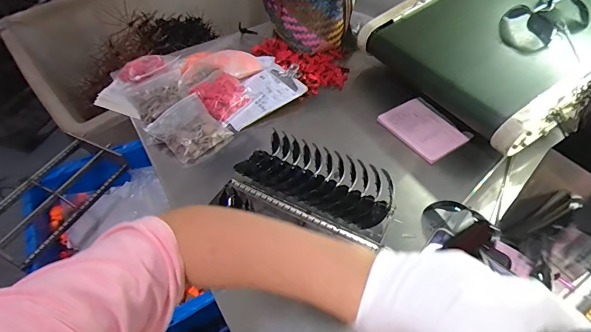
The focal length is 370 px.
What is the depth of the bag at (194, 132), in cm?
86.2
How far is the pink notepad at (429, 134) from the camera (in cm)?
88.0
